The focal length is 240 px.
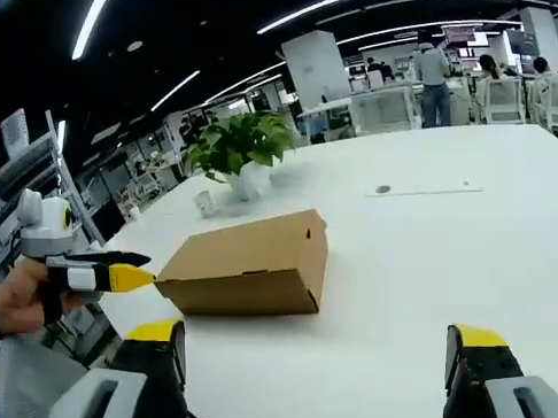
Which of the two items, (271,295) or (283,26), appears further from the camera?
(283,26)

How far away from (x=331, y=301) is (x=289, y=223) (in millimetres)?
141

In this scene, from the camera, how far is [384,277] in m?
0.333

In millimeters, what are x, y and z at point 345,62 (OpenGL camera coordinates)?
(1623, 3948, -5480)

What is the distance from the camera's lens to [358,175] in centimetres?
70.1

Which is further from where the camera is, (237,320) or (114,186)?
(114,186)

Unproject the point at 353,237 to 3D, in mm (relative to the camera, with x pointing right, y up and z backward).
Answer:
(142, -55, -450)

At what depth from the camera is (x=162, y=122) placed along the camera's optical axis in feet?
18.757

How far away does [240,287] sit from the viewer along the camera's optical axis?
13.15 inches

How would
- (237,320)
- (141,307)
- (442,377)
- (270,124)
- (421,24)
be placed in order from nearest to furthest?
(442,377)
(237,320)
(141,307)
(270,124)
(421,24)

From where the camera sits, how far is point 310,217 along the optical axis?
0.387m

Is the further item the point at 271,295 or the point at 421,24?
the point at 421,24

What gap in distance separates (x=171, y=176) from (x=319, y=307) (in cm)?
565.4

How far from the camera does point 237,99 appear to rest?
5782 mm

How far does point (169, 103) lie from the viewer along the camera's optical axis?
5526 millimetres

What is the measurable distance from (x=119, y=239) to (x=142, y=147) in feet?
18.225

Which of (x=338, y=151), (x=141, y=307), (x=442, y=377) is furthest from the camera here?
(x=338, y=151)

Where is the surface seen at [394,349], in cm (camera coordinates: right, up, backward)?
(12.9, -16.5, -22.5)

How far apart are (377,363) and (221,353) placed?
0.229 m

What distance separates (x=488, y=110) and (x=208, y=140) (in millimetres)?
2588

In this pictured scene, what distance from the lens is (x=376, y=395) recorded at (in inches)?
7.30

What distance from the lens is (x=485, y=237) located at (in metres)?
0.292

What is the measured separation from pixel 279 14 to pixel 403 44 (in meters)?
3.683
